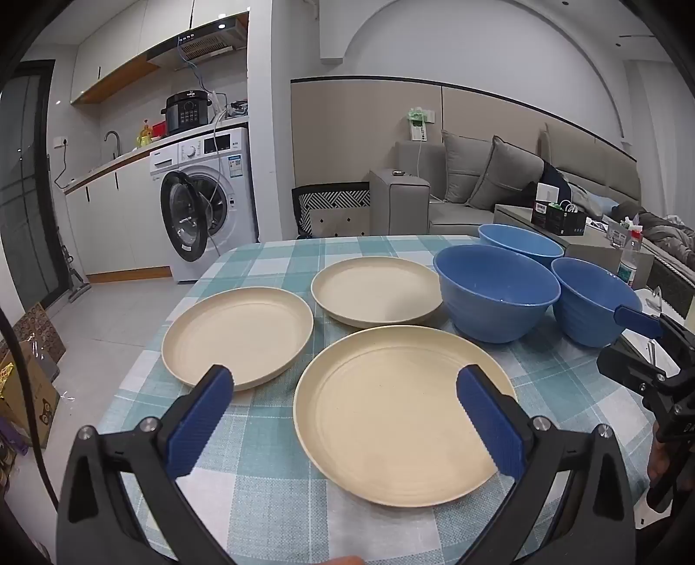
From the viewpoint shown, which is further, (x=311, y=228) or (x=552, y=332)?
(x=311, y=228)

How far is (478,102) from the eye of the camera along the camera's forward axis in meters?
1.424

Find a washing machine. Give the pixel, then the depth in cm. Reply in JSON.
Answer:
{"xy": [204, 209], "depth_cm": 104.7}

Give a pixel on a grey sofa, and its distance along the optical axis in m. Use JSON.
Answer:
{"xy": [500, 183], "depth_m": 1.208}

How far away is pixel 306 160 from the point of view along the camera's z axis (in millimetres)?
1684

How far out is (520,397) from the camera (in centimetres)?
21.9

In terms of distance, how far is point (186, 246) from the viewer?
4.012 feet

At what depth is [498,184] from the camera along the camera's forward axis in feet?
4.007

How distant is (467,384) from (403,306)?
0.285 metres

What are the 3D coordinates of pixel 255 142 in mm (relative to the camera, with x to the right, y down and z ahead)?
(-454, -734, 1134)

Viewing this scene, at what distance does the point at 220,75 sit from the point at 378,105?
1202mm

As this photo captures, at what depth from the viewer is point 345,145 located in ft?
5.341

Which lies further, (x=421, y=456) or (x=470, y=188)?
(x=470, y=188)

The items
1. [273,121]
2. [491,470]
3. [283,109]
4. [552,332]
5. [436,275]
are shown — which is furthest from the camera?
[283,109]

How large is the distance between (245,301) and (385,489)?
320 millimetres

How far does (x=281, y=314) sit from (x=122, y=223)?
184.4 cm

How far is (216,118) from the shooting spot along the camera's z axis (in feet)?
3.868

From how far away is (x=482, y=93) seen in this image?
138.6cm

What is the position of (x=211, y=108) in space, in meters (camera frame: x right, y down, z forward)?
(-0.855, -1.144, 1.245)
